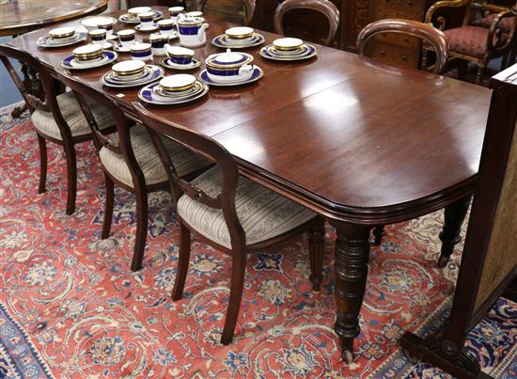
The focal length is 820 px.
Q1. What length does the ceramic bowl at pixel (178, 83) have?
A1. 14 centimeters.

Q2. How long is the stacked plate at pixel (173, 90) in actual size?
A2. 27 centimeters.

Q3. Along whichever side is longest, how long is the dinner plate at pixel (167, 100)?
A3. 27 centimeters.

